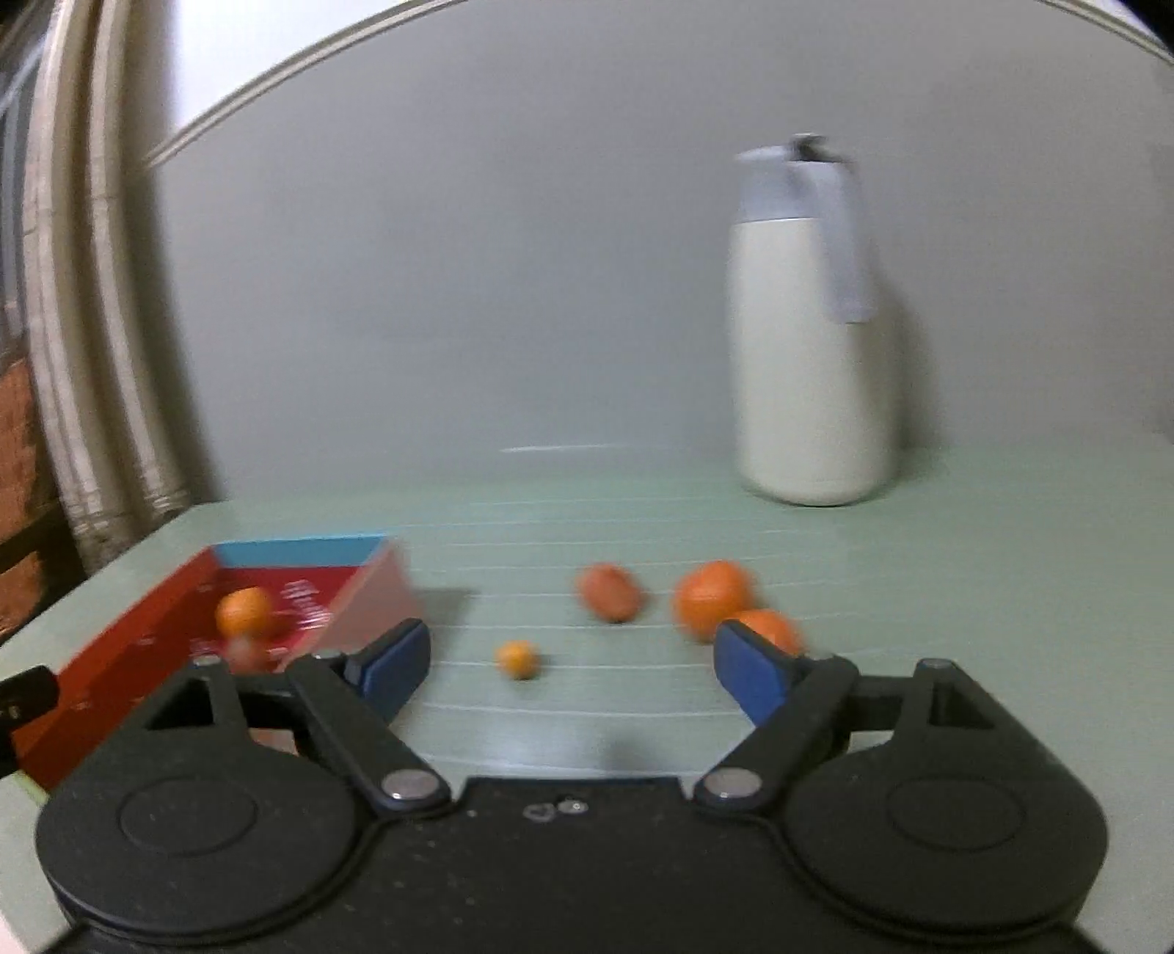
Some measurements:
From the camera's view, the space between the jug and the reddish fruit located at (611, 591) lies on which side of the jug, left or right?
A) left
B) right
A
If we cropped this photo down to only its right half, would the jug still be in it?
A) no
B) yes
B
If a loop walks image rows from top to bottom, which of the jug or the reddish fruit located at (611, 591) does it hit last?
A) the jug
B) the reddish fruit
B
